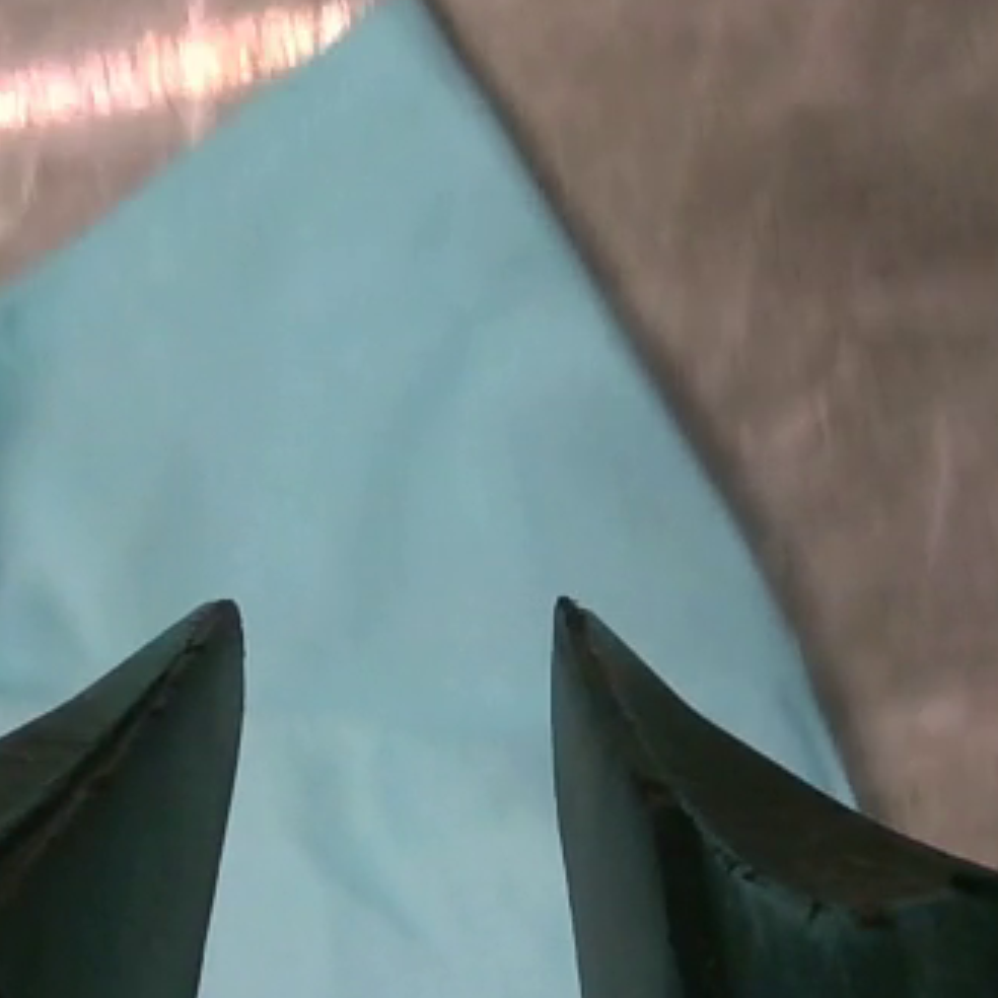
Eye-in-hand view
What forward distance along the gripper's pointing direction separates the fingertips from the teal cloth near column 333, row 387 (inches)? 3.1 in
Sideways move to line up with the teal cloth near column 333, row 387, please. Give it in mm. 15 mm to the left
